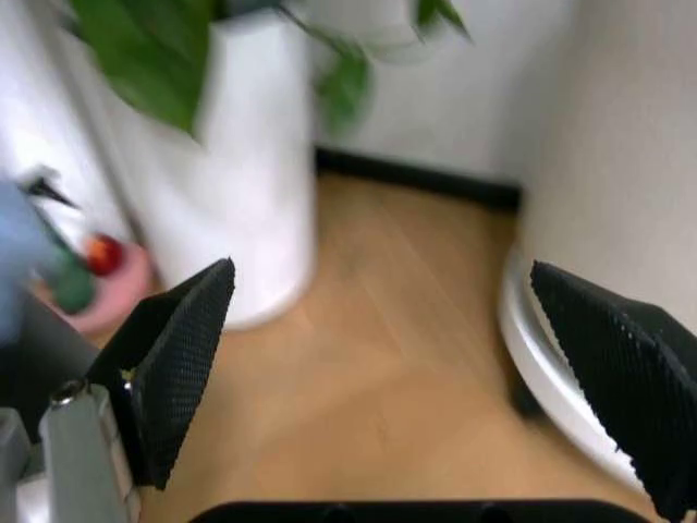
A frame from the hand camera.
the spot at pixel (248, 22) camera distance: 482 millimeters
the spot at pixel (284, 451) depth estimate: 558 millimeters
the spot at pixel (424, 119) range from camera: 910 millimeters
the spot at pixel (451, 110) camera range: 873 millimeters
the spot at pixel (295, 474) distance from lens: 536 millimeters
